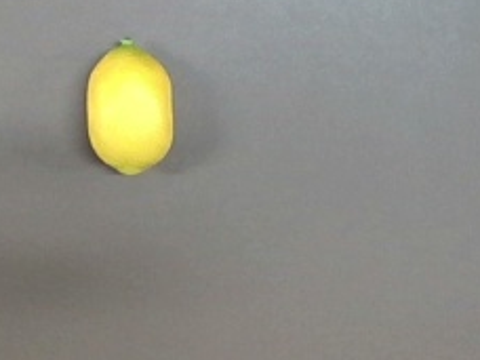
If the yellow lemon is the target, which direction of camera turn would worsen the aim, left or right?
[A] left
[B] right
B

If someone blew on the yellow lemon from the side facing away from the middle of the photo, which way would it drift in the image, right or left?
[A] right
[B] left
A

